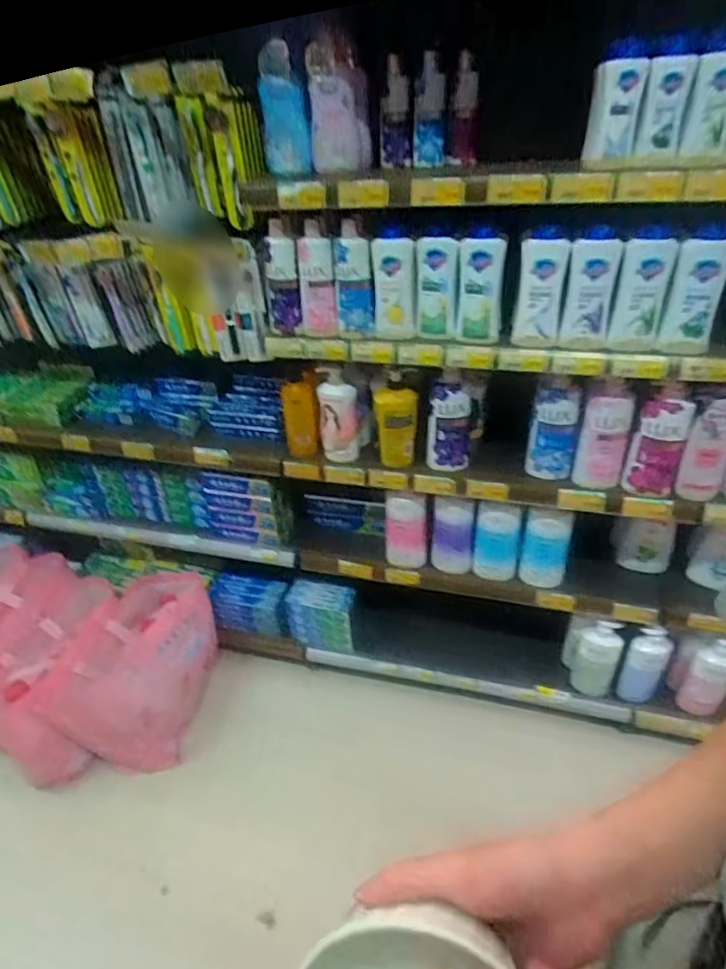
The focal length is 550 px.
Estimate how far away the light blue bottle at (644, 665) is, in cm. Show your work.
Endpoints: (658, 627), (631, 704)
Real size ≈ 20.1 cm
Apparent size = √((658 − 631)² + (704 − 627)²) = 82 px
Distance = focal length × real size / apparent size = 550 × 20.1 / 82 = 134.8 cm
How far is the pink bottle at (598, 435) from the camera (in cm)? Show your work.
Endpoints: (615, 379), (593, 490)
Real size ≈ 21.9 cm
Apparent size = √((615 − 593)² + (490 − 379)²) = 113 px
Distance = focal length × real size / apparent size = 550 × 21.9 / 113 = 106.6 cm
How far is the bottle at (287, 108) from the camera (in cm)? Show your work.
Endpoints: (275, 37), (292, 179)
Real size ≈ 25.2 cm
Apparent size = √((292 − 275)² + (179 − 37)²) = 143 px
Distance = focal length × real size / apparent size = 550 × 25.2 / 143 = 96.9 cm
